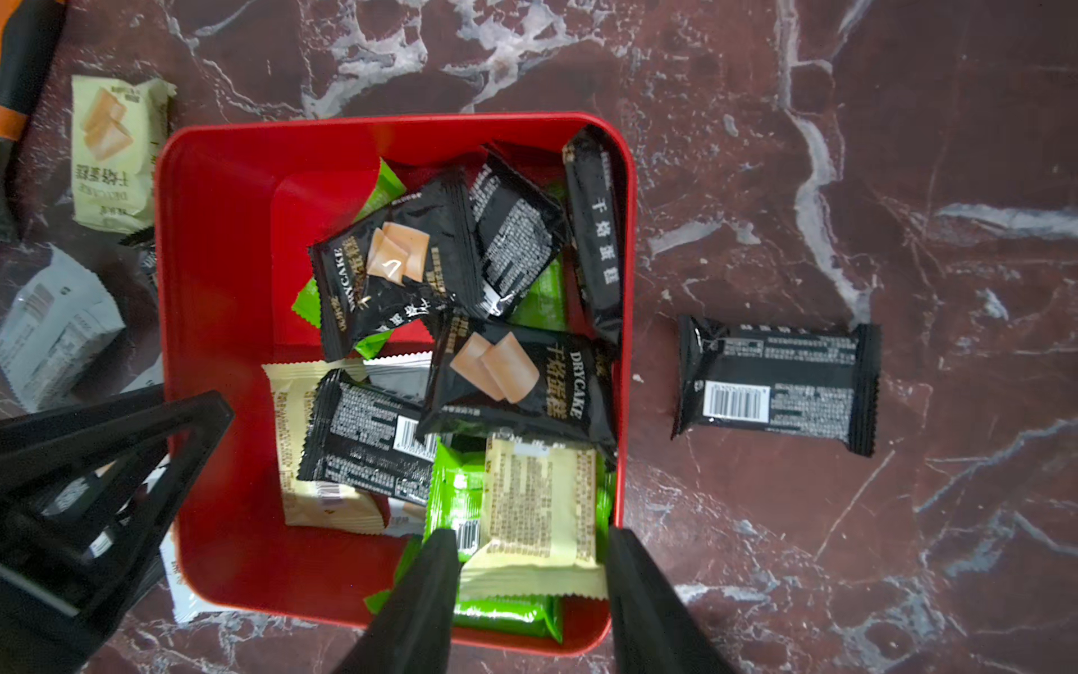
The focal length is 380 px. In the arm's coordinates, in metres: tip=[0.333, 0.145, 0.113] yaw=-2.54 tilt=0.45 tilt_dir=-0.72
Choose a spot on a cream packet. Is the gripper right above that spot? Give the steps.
Cream packet: pixel (540, 508)
Spot straight below the gripper: (546, 469)
Offset right in the image ≈ -0.003 m
Offset up in the image ≈ -0.013 m
Image right, in the arm's axes = (cos(yaw), sin(yaw)) = (cos(-2.54), sin(-2.54)) = (-0.824, -0.566)
Image up, in the arm's axes = (-sin(yaw), cos(yaw)) = (0.566, -0.824)
Move = offset right × image right + offset up × image up = -0.003 × (-0.824, -0.566) + (-0.013) × (0.566, -0.824) = (-0.005, 0.012) m
New position = tip + move = (0.333, 0.145) + (-0.005, 0.012) = (0.328, 0.157) m
Length of the move = √((-0.005)² + 0.012²) = 0.013 m
Lined up (within 0.02 m)? 0.013 < 0.02, so yes
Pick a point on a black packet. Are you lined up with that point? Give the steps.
Black packet: pixel (775, 379)
Spot straight below the gripper: (546, 469)
Offset right in the image ≈ 0.098 m
Offset up in the image ≈ 0.030 m
Image right, in the arm's axes = (cos(yaw), sin(yaw)) = (cos(-2.54), sin(-2.54)) = (-0.824, -0.566)
Image up, in the arm's axes = (-sin(yaw), cos(yaw)) = (0.566, -0.824)
Move = offset right × image right + offset up × image up = 0.098 × (-0.824, -0.566) + 0.030 × (0.566, -0.824) = (-0.064, -0.080) m
New position = tip + move = (0.333, 0.145) + (-0.064, -0.080) = (0.269, 0.065) m
Length of the move = √((-0.064)² + (-0.080)²) = 0.102 m
Lined up (within 0.02 m)? 0.102 ≥ 0.02, so no
